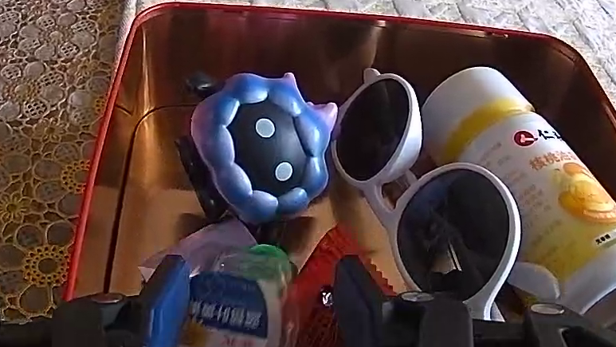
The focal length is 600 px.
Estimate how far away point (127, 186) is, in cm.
22.2
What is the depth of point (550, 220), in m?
0.167
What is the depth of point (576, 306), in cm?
15.0
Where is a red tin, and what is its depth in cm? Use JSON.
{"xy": [102, 153], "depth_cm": 16.2}
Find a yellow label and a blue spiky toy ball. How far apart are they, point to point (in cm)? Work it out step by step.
Yellow label: at (531, 185), depth ≈ 17.7 cm
Blue spiky toy ball: at (257, 144), depth ≈ 18.3 cm
Gap in the image plane ≈ 8.8 cm
Depth gap = 18.3 - 17.7 = 0.6 cm
Total distance = sqrt(gap in the image plane^2 + depth gap^2) = sqrt(8.8^2 + 0.6^2) = 8.8 cm
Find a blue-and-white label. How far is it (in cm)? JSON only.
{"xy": [229, 313], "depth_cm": 13.9}
